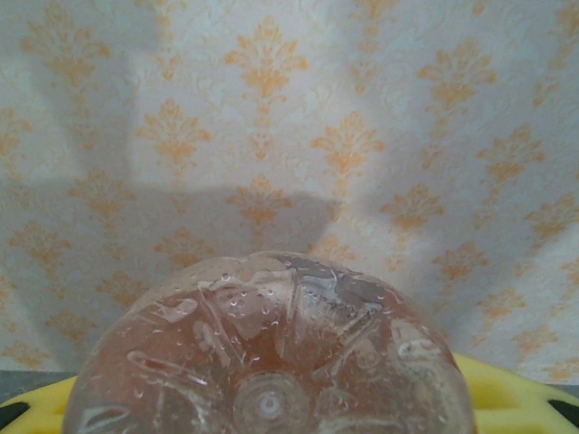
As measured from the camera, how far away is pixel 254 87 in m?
0.28

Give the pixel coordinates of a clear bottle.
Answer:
(266, 372)

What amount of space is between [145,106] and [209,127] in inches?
2.01

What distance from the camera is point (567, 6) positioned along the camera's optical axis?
0.26m

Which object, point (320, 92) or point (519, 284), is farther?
point (519, 284)

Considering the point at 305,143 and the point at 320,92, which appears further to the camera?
the point at 305,143

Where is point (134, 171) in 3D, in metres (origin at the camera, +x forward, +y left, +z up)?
(0.321, 0.133, 0.039)

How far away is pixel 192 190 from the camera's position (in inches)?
13.14

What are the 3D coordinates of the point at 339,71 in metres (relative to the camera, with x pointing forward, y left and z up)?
(0.279, -0.037, 0.108)

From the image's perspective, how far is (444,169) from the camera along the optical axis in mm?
331

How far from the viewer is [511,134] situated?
314 mm

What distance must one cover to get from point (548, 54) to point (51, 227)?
44.2 cm

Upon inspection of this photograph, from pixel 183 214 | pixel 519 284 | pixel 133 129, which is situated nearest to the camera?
pixel 133 129

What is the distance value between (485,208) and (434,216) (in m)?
0.05

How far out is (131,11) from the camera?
0.820 feet

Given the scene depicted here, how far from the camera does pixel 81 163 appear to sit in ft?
1.03

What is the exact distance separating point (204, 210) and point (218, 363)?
0.28m

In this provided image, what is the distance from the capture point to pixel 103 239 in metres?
0.36
